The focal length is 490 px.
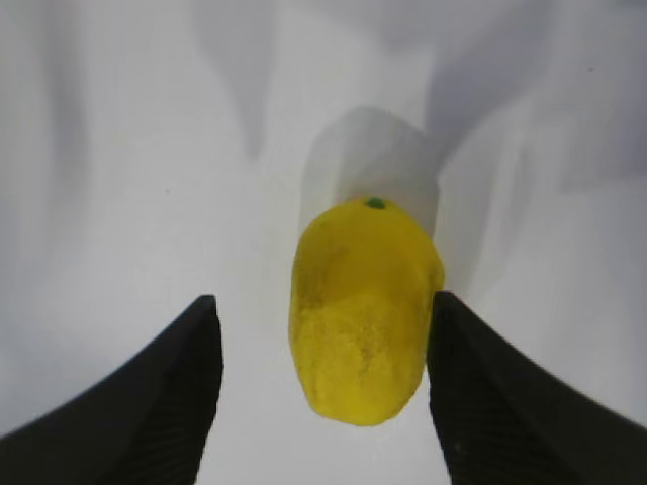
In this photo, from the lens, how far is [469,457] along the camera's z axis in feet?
0.307

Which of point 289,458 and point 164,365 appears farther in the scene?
point 289,458

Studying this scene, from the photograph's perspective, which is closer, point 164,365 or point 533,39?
point 164,365

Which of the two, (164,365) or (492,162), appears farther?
(492,162)

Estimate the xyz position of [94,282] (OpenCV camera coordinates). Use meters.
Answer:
(-0.087, 0.022, 0.189)

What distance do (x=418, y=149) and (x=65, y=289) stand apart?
142mm

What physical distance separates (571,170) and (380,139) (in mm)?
59

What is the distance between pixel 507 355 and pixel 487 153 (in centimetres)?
8.3

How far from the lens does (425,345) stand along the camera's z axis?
0.137 metres

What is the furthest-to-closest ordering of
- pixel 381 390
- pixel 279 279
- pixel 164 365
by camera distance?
1. pixel 279 279
2. pixel 381 390
3. pixel 164 365

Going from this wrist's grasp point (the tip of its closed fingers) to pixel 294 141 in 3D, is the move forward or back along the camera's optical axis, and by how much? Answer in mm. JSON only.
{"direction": "forward", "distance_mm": 41}

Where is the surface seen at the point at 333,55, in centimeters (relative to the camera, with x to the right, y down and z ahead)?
(0.2, -5.2, 15.3)

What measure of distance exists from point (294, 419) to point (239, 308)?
0.169ft

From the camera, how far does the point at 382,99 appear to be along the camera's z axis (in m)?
0.155

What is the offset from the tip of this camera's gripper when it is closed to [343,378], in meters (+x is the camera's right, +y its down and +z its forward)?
(0.006, 0.016, 0.013)

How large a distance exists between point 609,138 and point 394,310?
86 mm

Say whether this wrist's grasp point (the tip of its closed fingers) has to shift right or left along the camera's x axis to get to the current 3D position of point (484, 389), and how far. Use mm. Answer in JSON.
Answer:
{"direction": "right", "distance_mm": 28}

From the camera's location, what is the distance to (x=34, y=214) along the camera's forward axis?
183mm

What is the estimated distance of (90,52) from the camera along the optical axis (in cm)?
16.2

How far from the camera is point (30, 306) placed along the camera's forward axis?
19.6 cm

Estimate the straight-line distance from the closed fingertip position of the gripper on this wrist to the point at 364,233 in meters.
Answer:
0.028

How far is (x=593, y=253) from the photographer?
0.161 m

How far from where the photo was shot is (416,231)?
13.9 cm

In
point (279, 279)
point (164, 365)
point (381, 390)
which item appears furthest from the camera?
point (279, 279)

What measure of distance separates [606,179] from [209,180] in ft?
0.417

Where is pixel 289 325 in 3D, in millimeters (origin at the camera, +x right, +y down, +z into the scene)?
(-11, 30, 145)

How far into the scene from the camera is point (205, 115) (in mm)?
164
